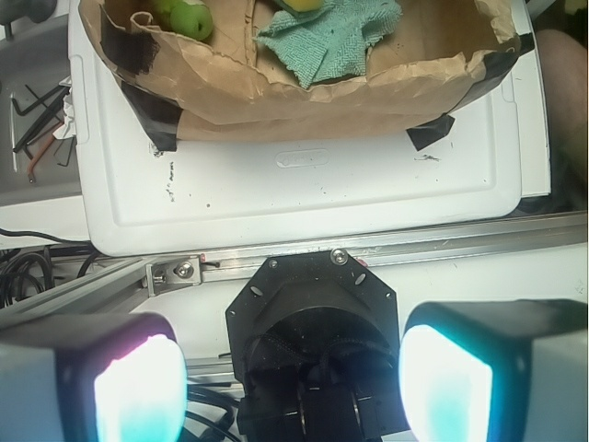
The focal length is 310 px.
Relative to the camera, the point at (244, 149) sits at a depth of twenty-eight centimetres.
